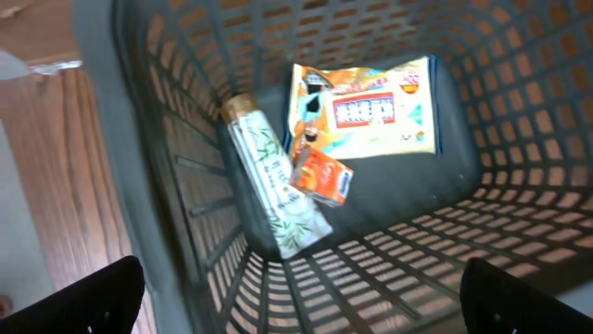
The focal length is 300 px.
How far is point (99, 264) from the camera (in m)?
0.393
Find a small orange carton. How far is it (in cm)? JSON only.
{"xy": [321, 176], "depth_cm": 37.5}
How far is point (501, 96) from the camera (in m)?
0.387
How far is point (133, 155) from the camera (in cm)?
15.0
